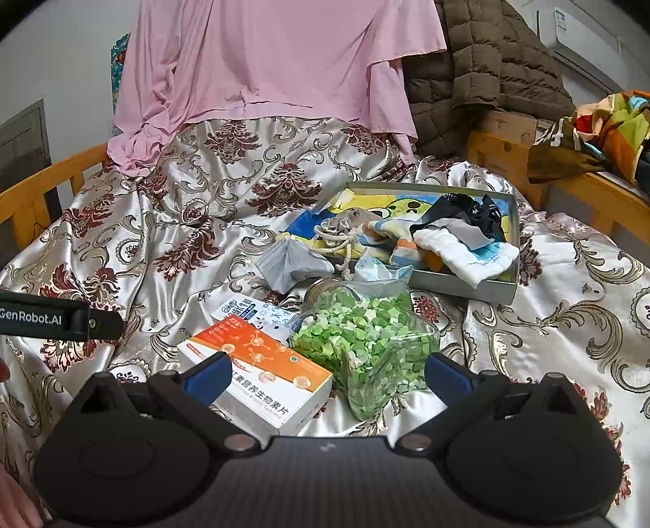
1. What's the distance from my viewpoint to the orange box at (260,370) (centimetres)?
Close to 25.2cm.
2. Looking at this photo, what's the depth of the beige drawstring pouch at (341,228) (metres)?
Estimated at 0.409m.
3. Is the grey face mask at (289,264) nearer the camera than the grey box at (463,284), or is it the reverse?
I'd say the grey box.
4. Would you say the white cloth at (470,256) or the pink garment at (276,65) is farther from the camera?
The pink garment, it's more distant.
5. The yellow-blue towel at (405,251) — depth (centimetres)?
I'd say 37.3cm.
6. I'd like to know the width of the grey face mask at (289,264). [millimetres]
81mm, roughly.
